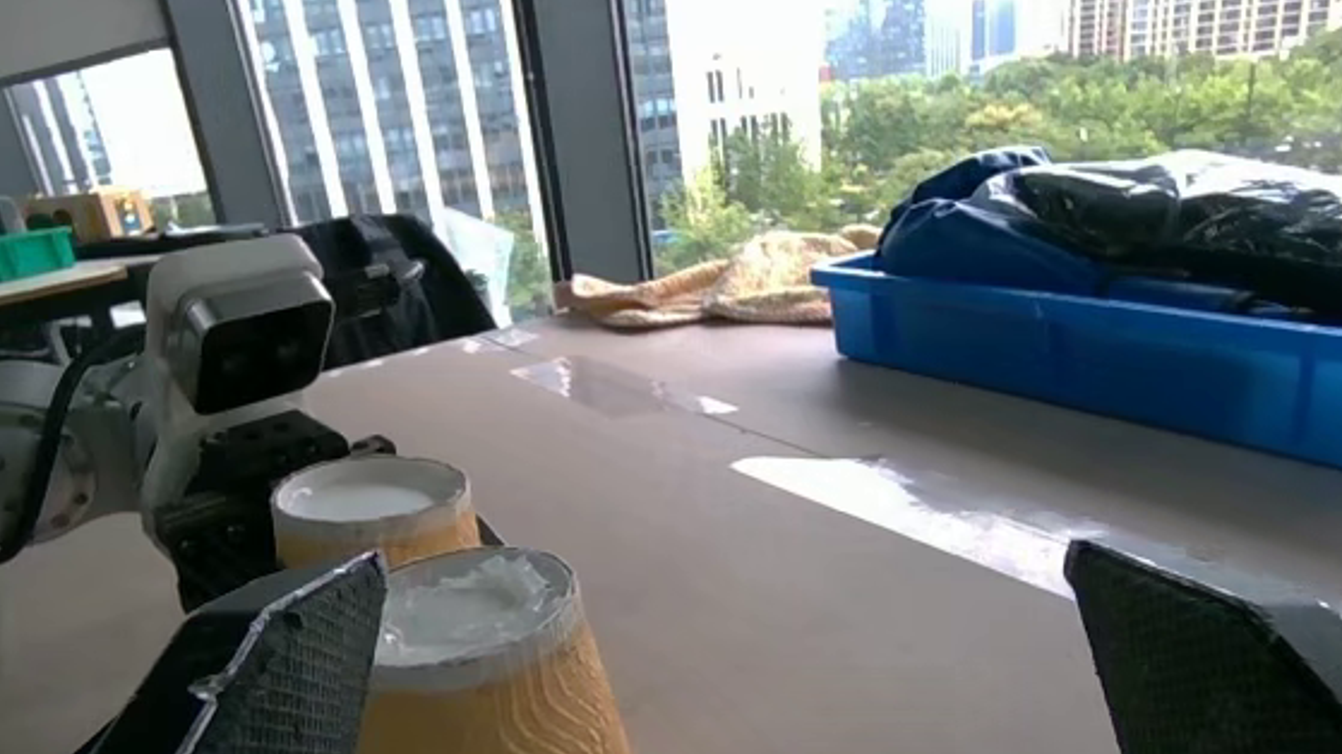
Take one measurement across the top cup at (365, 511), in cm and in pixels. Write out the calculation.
Actual size ≈ 5.3 cm
Edge pixels: (275, 523), (468, 499)
Size in pixels = √((468 - 275)² + (523 - 499)²) = 194 px
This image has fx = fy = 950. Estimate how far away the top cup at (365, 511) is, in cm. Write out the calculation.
Distance from the camera = focal length · actual size / size in pixels = 950 · 5.3 / 194 = 26.0 cm
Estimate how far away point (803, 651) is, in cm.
31.1
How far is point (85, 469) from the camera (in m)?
0.35
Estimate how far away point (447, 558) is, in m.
0.23
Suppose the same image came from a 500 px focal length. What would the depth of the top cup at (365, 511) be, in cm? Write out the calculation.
Distance from the camera = focal length · actual size / size in pixels = 500 · 5.3 / 194 = 13.7 cm
